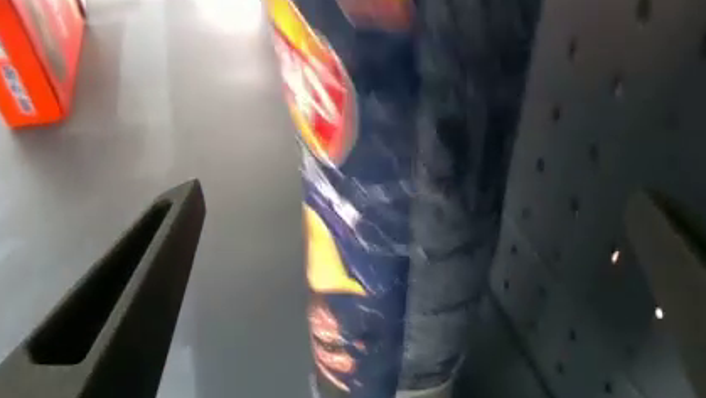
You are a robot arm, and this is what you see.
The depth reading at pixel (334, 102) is 13.0 cm.
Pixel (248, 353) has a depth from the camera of 28.7 cm.
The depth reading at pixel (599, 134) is 19.1 cm.
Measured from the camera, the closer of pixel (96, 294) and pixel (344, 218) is pixel (96, 294).
